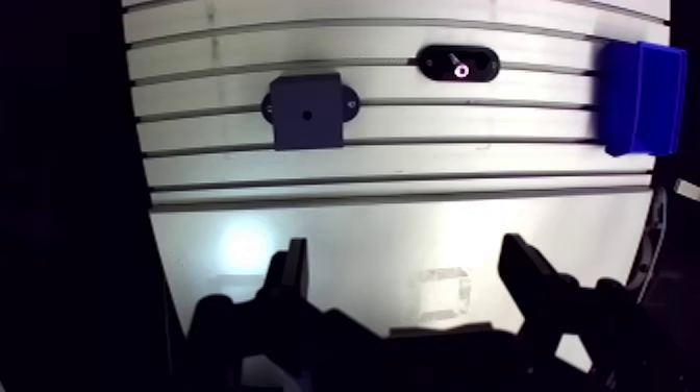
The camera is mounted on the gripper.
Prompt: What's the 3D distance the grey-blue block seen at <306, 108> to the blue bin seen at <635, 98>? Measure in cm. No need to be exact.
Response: Roughly 42 cm in a straight line.

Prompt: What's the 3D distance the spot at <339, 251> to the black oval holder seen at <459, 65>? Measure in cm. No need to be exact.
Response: Roughly 29 cm in a straight line.

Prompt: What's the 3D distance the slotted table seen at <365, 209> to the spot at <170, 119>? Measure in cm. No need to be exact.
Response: Roughly 28 cm in a straight line.

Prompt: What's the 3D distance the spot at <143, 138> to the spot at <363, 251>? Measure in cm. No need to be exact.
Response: Roughly 34 cm in a straight line.

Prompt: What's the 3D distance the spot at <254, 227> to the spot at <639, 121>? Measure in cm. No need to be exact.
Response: Roughly 61 cm in a straight line.

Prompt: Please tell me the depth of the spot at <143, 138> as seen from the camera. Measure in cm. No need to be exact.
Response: I'd say 49 cm.

